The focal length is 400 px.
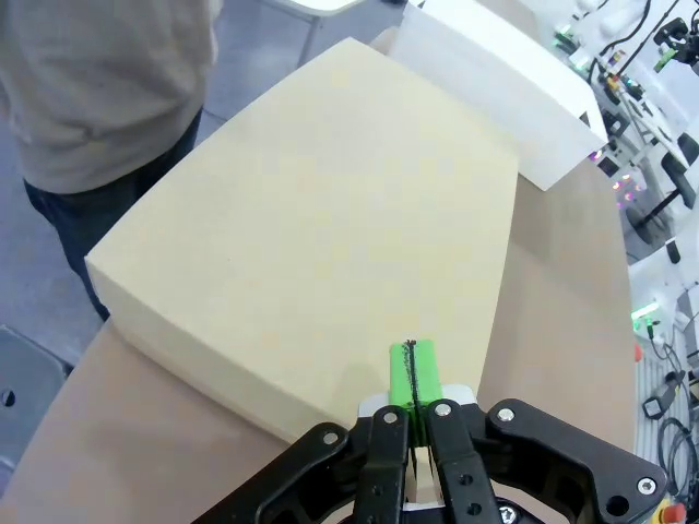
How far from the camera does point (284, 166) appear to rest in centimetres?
24.1

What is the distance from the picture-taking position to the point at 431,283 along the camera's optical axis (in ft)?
0.783

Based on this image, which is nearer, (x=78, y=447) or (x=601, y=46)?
(x=78, y=447)

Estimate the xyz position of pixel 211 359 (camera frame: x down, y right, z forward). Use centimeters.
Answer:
(4.5, -6.9, 18.5)

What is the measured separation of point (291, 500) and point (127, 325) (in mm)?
183

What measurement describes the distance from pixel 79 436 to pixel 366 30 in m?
2.896

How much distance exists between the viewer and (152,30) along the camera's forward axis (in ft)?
1.003

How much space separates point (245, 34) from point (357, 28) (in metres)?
0.861

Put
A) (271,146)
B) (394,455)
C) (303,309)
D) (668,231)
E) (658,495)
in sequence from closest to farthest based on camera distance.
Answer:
(658,495) < (394,455) < (303,309) < (271,146) < (668,231)

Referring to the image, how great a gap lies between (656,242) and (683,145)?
113.0cm

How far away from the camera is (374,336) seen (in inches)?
8.06

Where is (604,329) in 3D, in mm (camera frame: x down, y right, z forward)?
(87, 362, 483)

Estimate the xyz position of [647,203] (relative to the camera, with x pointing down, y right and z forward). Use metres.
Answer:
(-0.580, 2.643, 2.814)

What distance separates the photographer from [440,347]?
0.217 meters

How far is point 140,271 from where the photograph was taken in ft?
0.570

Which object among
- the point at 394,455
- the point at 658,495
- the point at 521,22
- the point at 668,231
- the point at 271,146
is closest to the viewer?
the point at 658,495

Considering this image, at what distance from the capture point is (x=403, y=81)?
0.351m

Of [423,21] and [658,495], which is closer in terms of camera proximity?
[658,495]

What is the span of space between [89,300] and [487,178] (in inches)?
47.49

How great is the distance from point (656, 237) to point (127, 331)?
11.689 feet

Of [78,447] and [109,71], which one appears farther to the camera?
[109,71]

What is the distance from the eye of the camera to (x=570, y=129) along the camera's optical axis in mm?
480

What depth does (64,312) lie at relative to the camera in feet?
3.298
